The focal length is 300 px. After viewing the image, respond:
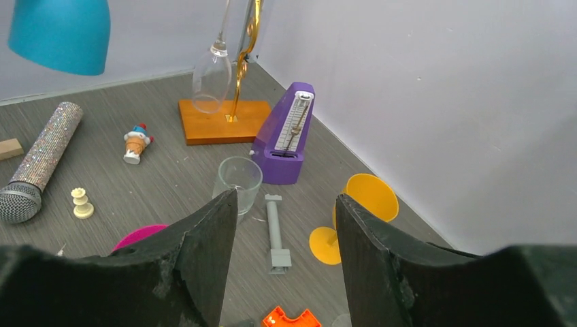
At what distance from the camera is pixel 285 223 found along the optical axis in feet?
1.80

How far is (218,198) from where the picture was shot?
0.13 meters

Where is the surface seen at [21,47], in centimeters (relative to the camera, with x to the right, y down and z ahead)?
(-26.7, -11.6, 29.0)

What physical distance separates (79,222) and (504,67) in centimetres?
72.9

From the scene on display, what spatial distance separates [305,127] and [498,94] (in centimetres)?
34.7

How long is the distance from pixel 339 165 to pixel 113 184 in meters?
0.47

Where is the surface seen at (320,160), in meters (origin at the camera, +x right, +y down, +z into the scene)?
(0.072, -0.010, 0.695)

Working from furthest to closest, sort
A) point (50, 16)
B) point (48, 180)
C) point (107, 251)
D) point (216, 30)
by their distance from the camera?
point (216, 30) > point (48, 180) > point (107, 251) > point (50, 16)

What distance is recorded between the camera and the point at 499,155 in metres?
0.55

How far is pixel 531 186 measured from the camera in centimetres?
52.9

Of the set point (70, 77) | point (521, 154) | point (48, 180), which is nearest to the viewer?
point (48, 180)

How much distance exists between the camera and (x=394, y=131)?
0.68m

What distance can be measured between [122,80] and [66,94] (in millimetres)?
143

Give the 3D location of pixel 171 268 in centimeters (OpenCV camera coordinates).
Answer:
(-2.8, 2.4, 6.8)

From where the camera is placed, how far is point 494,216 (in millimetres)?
591

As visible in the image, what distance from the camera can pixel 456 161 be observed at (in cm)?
60.6

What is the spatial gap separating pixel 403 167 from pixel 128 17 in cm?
69.9

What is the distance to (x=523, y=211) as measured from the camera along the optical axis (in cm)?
55.2

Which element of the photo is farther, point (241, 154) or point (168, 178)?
point (241, 154)

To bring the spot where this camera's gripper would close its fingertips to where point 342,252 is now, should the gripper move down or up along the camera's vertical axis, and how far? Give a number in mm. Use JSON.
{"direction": "down", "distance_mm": 20}

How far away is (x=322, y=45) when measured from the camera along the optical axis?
735 mm

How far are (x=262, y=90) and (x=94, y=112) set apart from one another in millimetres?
400

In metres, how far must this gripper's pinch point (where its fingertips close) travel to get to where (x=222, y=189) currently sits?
0.30

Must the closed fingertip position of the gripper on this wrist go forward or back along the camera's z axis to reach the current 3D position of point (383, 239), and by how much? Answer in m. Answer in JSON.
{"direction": "back", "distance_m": 0.064}

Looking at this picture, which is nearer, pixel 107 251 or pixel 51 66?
pixel 51 66

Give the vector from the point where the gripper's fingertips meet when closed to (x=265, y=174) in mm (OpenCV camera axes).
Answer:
(-45, 2, 430)

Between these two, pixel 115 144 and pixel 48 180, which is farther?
pixel 115 144
